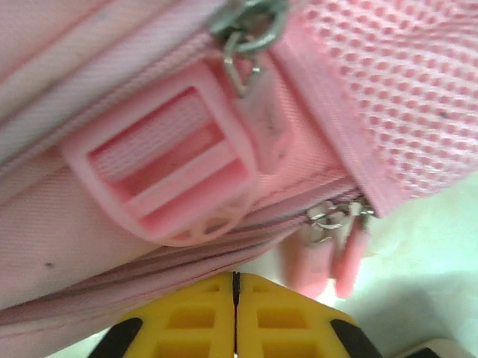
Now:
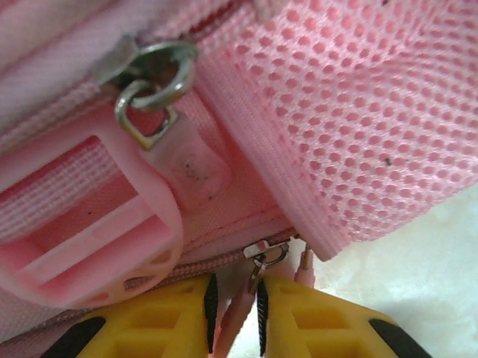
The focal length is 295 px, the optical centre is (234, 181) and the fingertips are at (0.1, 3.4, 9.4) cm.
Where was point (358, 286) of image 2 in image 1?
[405, 255]
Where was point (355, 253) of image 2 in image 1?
[402, 220]
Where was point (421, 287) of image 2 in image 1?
[468, 260]
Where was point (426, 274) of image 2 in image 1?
[473, 246]
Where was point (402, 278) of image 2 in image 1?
[449, 250]
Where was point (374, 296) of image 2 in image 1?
[420, 267]
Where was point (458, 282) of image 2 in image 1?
out of view
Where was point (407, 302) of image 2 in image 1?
[453, 275]
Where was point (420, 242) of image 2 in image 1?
[466, 213]
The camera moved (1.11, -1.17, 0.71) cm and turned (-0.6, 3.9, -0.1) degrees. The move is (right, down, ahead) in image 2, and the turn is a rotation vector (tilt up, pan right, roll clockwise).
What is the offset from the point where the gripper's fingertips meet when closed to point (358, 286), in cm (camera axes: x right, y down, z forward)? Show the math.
In image 1: (405, 255)
Lens distortion: small
With the camera's turn undone = (405, 255) rotated by (0.6, -3.9, 0.1) degrees = (379, 249)
Disparity in y = 249 - 286 = -37 px
Pixels from centre = 249 - 181 = 68 px
Depth = (focal length · move down - pixels from centre · move ahead) / disparity = (295 · (-1.17) - 68 · 0.71) / (-37) = (-345.15 - 48.28) / (-37) = -393.43 / (-37) = 10.6 cm
Right of the camera = (x - centre x) · depth / focal length = (358 - 234) · 10.6 / 295 = 4.5 cm
Down from the camera = (y - centre y) · depth / focal length = (286 - 181) · 10.6 / 295 = 3.8 cm
From the fingertips = (right, down, depth) - fingertips = (4.5, 3.8, 10.6) - (0.1, 3.4, 9.4) = (4.4, 0.4, 1.2) cm
Between the fingers? maybe
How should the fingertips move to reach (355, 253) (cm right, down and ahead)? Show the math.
In image 1: (402, 220)
Lens distortion: small
With the camera's turn undone = (402, 220) rotated by (0.6, -3.9, 0.1) degrees = (376, 216)
Disparity in y = 216 - 253 = -37 px
Pixels from centre = 216 - 181 = 35 px
Depth = (focal length · move down - pixels from centre · move ahead) / disparity = (295 · (-1.17) - 35 · 0.71) / (-37) = (-345.15 - 24.85) / (-37) = -370 / (-37) = 10.0 cm
Right of the camera = (x - centre x) · depth / focal length = (355 - 234) · 10.0 / 295 = 4.1 cm
Down from the camera = (y - centre y) · depth / focal length = (253 - 181) · 10.0 / 295 = 2.4 cm
From the fingertips = (right, down, depth) - fingertips = (4.1, 2.4, 10.0) - (0.1, 3.4, 9.4) = (4.0, -1.0, 0.6) cm
Between the fingers? maybe
